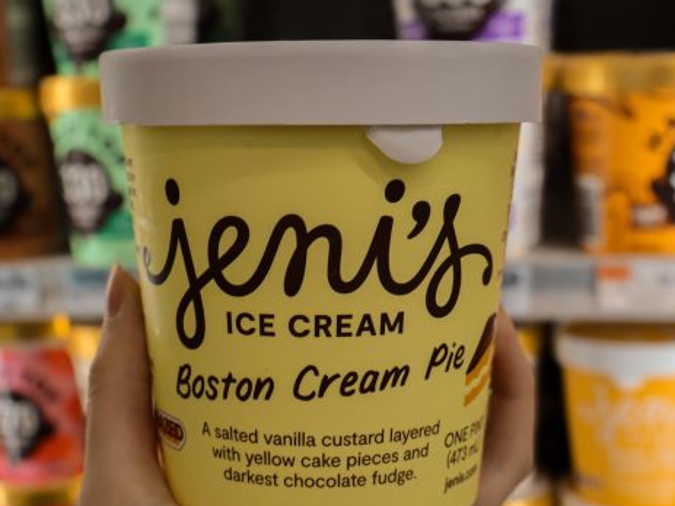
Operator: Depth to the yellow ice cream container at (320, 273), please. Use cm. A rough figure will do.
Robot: about 31 cm
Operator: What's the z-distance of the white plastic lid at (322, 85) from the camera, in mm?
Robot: about 303 mm
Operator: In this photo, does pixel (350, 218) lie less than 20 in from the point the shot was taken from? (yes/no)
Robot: yes
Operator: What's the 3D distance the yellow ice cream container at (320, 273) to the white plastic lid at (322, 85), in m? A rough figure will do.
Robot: about 0.04 m
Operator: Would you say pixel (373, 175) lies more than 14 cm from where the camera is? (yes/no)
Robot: yes
